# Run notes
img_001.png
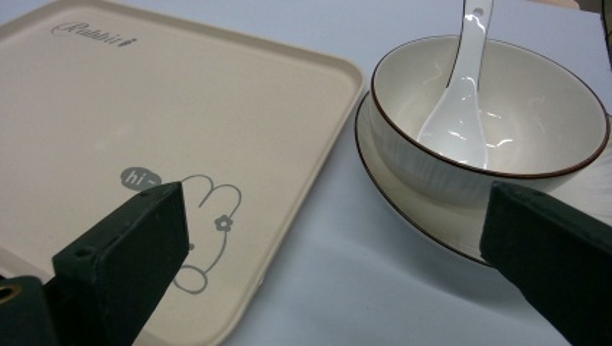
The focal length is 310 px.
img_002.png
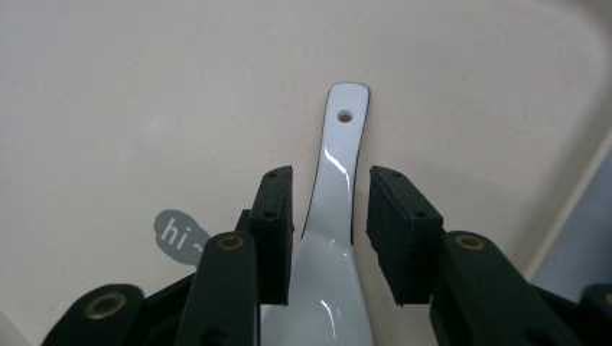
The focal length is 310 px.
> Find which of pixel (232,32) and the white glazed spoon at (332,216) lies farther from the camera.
Comparing how far pixel (232,32) and the white glazed spoon at (332,216) are from the camera, the farther is pixel (232,32).
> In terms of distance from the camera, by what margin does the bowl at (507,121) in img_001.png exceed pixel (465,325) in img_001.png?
Relative to the camera, the bowl at (507,121) in img_001.png is deeper than pixel (465,325) in img_001.png by 3.7 cm.
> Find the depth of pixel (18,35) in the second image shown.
The camera sees pixel (18,35) in the second image shown at a depth of 17.7 cm.
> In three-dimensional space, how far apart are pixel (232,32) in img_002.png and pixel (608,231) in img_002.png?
Measured point to point, pixel (232,32) in img_002.png and pixel (608,231) in img_002.png are 17.5 cm apart.
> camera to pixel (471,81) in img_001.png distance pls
Pixel (471,81) in img_001.png appears at a camera distance of 19.5 cm.
